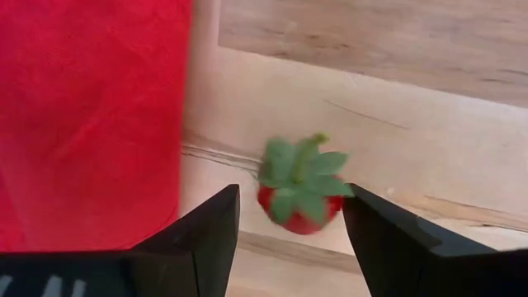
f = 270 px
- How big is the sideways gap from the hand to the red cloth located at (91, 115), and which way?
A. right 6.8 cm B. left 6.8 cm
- B
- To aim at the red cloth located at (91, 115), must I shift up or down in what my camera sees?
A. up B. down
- A
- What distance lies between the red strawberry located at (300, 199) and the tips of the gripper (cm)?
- 0.5 cm.
